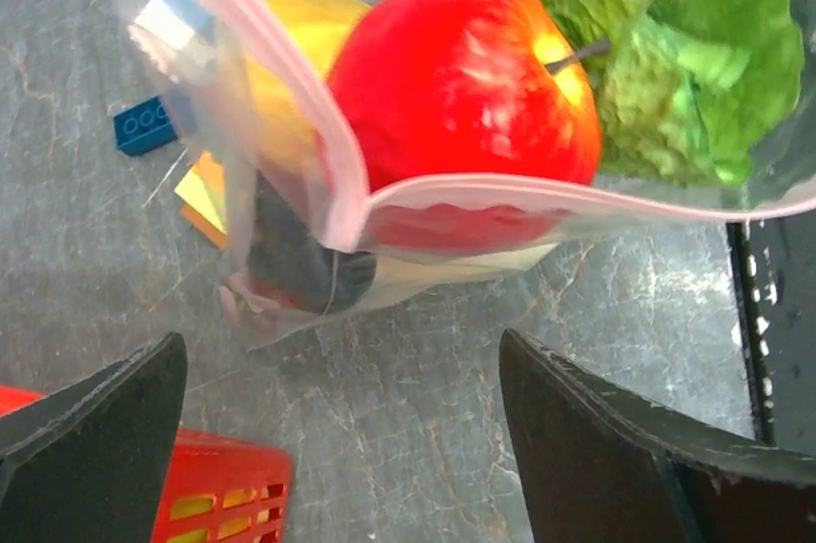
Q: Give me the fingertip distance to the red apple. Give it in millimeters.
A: About 67 mm
